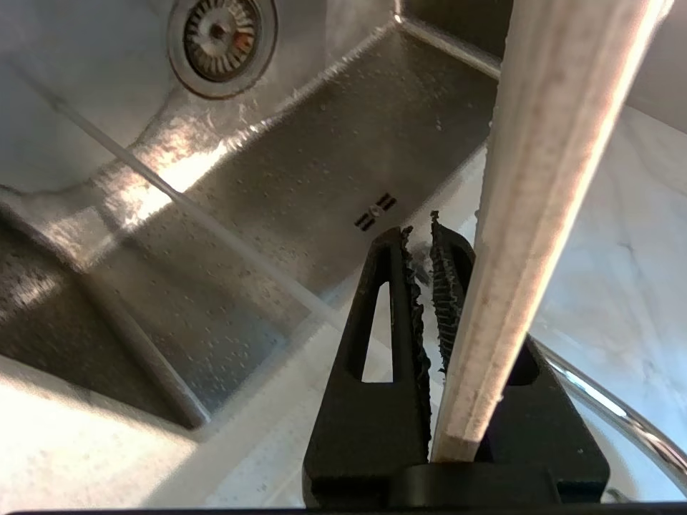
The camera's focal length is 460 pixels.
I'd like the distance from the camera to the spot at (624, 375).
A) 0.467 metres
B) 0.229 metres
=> A
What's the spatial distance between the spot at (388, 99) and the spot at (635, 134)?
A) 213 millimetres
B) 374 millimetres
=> B
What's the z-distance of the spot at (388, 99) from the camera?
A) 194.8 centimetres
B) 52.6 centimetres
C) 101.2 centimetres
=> B
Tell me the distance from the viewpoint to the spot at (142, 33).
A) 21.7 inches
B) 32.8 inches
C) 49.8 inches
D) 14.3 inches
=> D
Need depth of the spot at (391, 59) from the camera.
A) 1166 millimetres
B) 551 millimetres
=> B
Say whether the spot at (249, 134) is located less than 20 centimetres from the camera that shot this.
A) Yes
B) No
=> B
